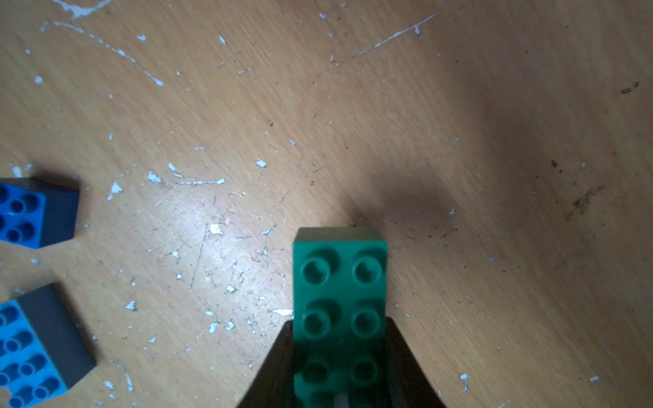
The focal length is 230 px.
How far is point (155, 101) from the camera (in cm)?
14.5
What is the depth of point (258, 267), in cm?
16.1
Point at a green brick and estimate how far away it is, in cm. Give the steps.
Location: (338, 257)
Edge pixels: (295, 317), (384, 317)
Span in the image = 384 - 295 = 89 px
Actual span ≈ 3.1 cm
Distance = focal length * actual span / span in the image = 230 * 3.1 / 89 = 8.0 cm
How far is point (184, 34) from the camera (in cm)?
14.0
